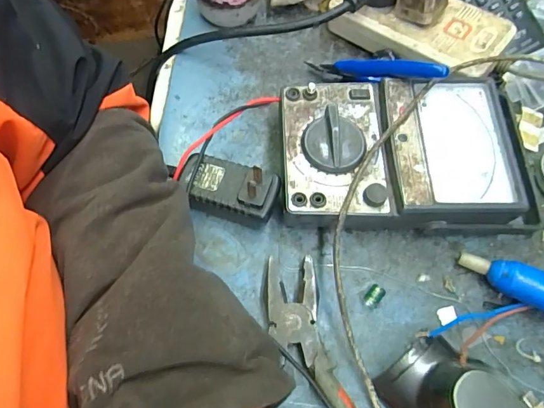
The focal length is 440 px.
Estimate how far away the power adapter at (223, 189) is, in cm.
32.0
